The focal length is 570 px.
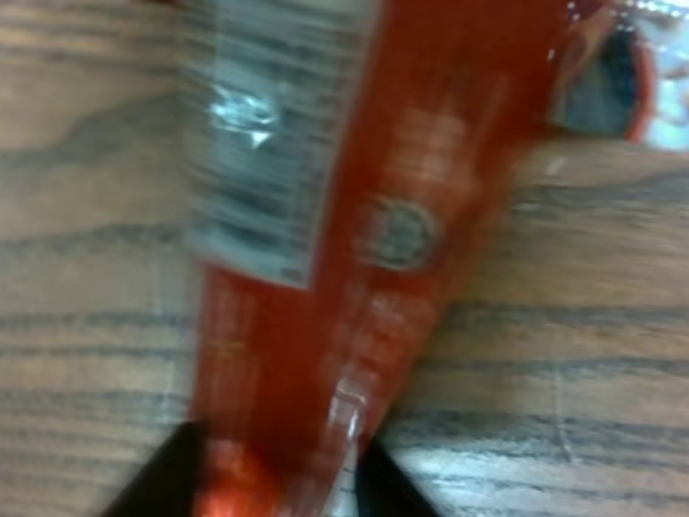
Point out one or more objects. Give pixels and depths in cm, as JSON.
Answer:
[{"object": "packet", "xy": [427, 159], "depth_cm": 8.0}, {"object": "barcode", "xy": [278, 123], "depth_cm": 7.8}]

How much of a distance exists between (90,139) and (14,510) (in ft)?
0.309

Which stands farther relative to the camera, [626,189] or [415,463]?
[415,463]

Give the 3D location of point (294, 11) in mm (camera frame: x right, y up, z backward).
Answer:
(-6, 31, -71)

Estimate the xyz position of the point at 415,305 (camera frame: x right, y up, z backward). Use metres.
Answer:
(0.011, -0.007, -0.091)

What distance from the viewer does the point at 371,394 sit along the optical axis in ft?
0.324

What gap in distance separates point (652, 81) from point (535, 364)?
4.5 centimetres

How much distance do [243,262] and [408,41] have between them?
0.041 meters

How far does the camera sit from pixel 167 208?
3.52 inches

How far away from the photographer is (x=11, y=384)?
0.110m

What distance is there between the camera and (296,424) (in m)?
0.099

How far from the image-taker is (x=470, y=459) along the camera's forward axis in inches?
4.04

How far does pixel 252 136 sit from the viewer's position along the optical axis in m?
0.079

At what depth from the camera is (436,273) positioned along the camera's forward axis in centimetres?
8.9

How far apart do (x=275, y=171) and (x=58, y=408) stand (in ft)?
0.233

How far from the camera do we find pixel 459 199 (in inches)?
3.28

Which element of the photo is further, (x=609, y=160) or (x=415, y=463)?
(x=415, y=463)
